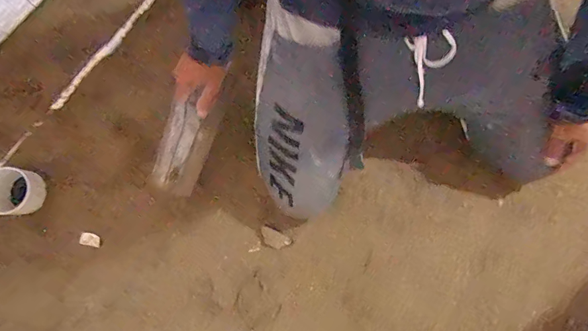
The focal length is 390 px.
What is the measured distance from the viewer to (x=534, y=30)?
56.5 cm

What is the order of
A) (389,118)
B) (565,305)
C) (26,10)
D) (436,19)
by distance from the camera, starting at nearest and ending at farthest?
(436,19) → (389,118) → (565,305) → (26,10)

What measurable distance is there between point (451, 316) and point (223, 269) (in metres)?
0.446

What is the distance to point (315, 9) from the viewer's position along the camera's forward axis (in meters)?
0.557

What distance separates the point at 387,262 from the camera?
29.82 inches

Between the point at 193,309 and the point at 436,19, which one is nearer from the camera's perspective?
the point at 436,19

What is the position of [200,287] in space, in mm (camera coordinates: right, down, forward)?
(-181, 238, 762)

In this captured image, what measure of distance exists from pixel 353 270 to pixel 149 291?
399mm

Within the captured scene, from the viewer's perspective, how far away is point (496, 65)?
1.997 ft

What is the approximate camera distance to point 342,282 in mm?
752

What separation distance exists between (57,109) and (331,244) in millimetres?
654

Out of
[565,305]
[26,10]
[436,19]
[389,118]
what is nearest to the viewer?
[436,19]

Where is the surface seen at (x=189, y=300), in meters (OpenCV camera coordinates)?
(-0.203, 0.260, 0.756)

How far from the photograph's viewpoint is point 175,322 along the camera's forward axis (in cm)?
74.2

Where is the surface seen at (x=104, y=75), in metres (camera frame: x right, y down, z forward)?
(-0.422, -0.202, 0.874)

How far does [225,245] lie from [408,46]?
50.1 centimetres

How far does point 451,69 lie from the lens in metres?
0.630

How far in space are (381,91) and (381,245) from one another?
0.322 m

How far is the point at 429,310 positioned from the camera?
739 millimetres

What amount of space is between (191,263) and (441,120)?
1.784 feet

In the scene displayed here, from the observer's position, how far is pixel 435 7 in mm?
540

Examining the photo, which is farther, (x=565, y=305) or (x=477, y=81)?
(x=565, y=305)

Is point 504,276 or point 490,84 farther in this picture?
point 504,276
